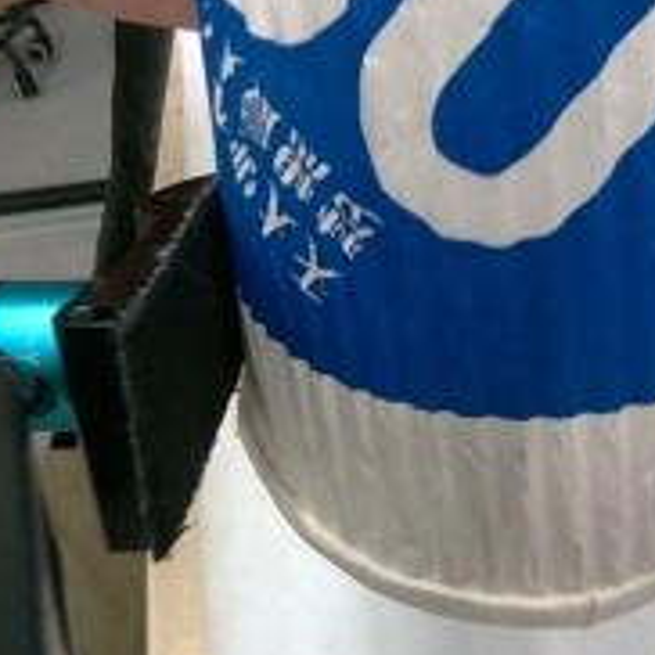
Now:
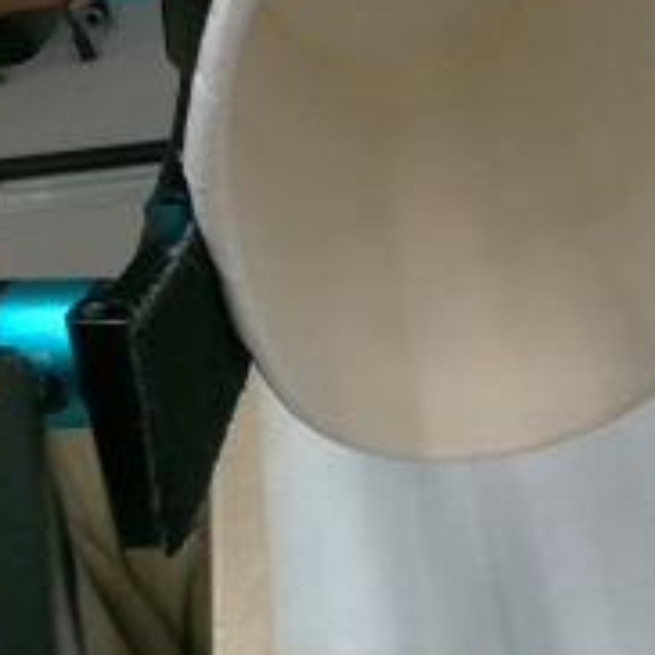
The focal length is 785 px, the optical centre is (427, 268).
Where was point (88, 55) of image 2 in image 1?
[30, 91]
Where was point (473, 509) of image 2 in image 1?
[441, 625]
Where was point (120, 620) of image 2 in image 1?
out of view
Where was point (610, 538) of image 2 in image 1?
[593, 654]
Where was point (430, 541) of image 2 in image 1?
out of view
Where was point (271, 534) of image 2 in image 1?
out of view
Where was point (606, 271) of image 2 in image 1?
hidden
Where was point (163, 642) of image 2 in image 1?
out of view
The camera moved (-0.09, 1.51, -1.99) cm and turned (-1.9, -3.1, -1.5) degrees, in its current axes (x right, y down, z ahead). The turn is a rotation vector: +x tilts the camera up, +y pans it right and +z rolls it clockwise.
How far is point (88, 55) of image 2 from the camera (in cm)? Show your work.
In image 1: (30, 91)
Lens distortion: small
Without the rotation = (30, 91) rotated by (1.9, 3.1, 1.5) degrees = (84, 59)
Parallax in x = 84 - 88 = -4 px, too small to triangulate
Depth by eye: about 193.3 cm
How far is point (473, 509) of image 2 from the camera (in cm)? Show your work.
In image 1: (441, 625)
Lens distortion: small
Without the rotation = (441, 625) rotated by (1.9, 3.1, 1.5) degrees = (474, 596)
Parallax in y = 596 - 509 = 87 px
Pixels from centre = 596 - 268 = 328 px
Depth = (focal length * move down - pixels from centre * move ahead) / parallax = (785 * 1.51 - 328 * (-1.99)) / 87 = (1185.35 - (-652.72)) / 87 = 1838.07 / 87 = 21.1 cm
